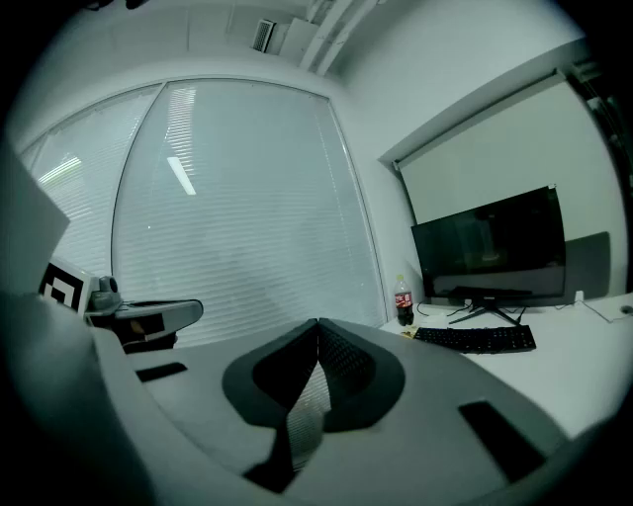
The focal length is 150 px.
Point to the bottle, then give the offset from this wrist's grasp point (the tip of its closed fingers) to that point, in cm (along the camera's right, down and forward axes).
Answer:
(405, 301), offset (41.8, 19.9, 52.2)

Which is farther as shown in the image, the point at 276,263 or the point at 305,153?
the point at 305,153

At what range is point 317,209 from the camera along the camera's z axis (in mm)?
723

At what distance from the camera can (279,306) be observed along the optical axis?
567 millimetres

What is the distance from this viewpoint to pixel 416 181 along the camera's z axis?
2.931ft

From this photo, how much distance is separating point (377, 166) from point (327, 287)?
92.0 centimetres

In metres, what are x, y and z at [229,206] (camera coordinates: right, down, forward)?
(-0.354, -0.172, 0.544)

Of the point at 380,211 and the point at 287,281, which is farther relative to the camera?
the point at 380,211

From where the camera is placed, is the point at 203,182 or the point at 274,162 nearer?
the point at 203,182

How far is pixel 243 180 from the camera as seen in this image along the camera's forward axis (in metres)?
0.583

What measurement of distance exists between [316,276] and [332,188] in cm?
48.0

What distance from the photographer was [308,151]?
76.2 cm

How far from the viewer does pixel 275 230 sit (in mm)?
613

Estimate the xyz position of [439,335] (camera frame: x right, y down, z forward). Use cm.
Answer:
(47.9, 34.3, 44.4)

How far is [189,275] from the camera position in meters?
0.439

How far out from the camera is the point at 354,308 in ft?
2.348

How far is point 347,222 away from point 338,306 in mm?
433

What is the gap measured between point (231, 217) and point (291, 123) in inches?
27.53
